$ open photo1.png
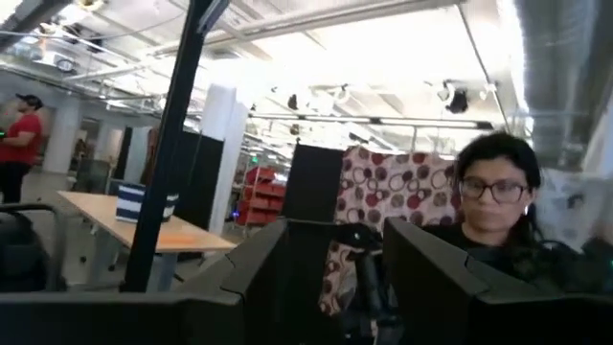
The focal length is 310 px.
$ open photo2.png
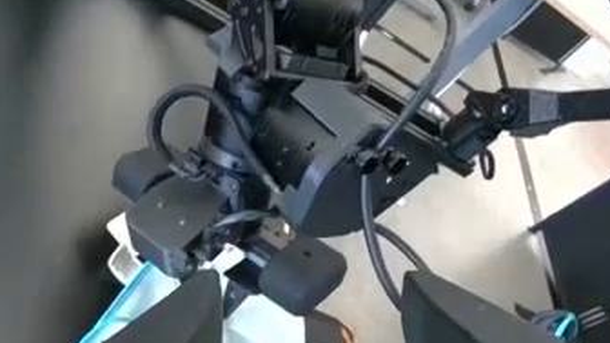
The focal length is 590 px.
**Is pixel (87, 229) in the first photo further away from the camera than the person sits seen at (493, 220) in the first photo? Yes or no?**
Yes.

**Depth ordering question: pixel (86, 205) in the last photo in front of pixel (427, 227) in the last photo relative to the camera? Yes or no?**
Yes.

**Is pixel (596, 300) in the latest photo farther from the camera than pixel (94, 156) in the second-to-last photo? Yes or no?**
No.

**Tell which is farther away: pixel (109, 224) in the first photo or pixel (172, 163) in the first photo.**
Pixel (109, 224) in the first photo.

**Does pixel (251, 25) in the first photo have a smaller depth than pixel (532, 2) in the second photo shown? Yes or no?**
No.

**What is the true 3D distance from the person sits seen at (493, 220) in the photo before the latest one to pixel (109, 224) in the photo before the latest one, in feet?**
7.6 feet.

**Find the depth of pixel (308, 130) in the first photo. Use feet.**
17.2 feet.

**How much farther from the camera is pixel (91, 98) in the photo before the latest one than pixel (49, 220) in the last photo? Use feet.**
14.1 feet.

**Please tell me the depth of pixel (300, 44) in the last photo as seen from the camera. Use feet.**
1.2 feet.

